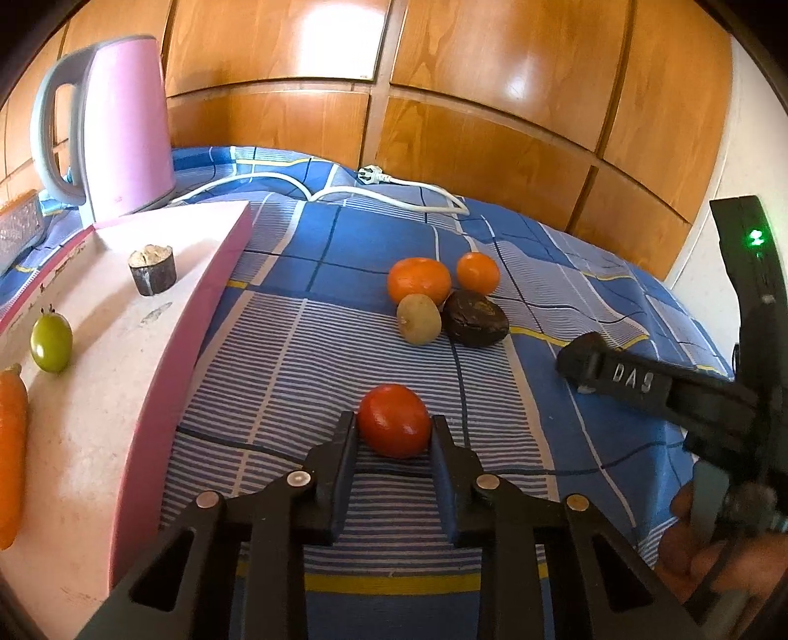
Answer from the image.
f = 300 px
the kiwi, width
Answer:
1.0 inches
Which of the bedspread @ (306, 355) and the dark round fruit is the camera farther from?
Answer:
the dark round fruit
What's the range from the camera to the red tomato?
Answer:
4.3 inches
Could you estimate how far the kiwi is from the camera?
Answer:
6.5 inches
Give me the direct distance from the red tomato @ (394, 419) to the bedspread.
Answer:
2.6 inches
